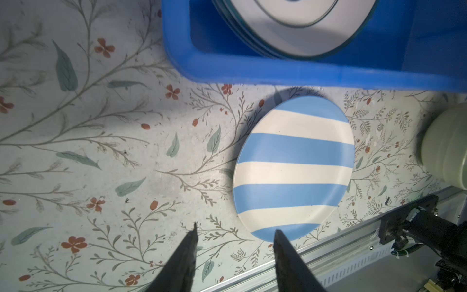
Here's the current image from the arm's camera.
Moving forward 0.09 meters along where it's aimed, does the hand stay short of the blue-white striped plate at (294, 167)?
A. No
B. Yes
B
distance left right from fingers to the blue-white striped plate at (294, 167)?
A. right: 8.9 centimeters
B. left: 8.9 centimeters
A
